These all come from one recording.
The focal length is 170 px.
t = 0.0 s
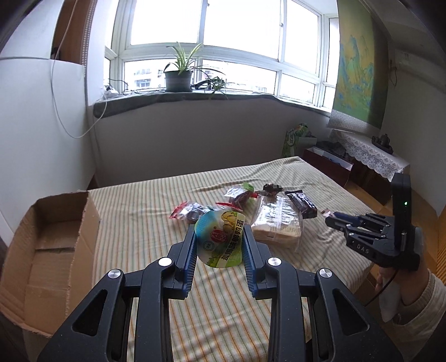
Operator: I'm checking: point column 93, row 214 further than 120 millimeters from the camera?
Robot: yes
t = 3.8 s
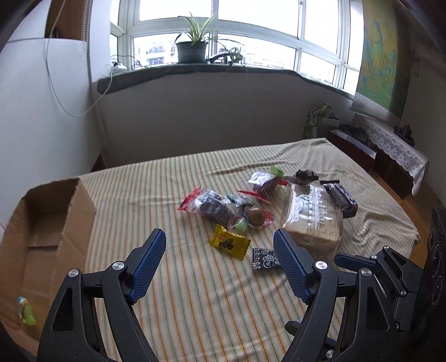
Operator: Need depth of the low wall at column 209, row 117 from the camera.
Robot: 718 millimeters
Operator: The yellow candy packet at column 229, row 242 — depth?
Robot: 195 millimeters
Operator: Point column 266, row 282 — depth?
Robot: 166 millimeters
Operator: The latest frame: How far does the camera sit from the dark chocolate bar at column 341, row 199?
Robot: 196 millimeters
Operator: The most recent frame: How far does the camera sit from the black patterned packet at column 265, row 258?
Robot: 181 millimeters
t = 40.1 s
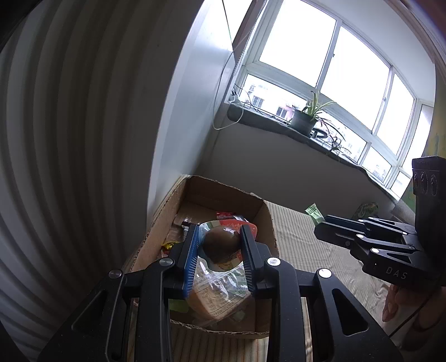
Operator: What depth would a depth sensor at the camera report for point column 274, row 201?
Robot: 936 millimeters
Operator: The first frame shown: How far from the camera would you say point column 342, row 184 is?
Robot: 768 millimeters
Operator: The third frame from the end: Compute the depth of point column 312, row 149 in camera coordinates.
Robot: 953 millimeters
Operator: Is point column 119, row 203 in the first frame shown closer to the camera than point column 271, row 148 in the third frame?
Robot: yes
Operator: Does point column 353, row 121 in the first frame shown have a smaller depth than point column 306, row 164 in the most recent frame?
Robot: no
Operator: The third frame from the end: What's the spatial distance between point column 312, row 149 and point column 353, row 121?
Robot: 758 millimeters
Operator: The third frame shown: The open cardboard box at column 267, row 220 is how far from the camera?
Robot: 297 millimeters
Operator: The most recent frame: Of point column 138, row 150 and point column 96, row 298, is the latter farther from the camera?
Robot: no
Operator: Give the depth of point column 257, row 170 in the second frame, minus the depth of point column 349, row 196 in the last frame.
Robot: -549 millimeters
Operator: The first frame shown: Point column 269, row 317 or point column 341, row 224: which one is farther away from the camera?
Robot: point column 341, row 224
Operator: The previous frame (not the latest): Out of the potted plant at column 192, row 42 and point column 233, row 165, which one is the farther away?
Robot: the potted plant at column 192, row 42
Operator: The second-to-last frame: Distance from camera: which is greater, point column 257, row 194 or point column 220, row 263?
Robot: point column 257, row 194
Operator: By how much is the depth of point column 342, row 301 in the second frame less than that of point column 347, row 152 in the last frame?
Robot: 1361 millimeters
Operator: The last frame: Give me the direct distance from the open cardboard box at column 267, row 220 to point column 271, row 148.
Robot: 592 millimeters
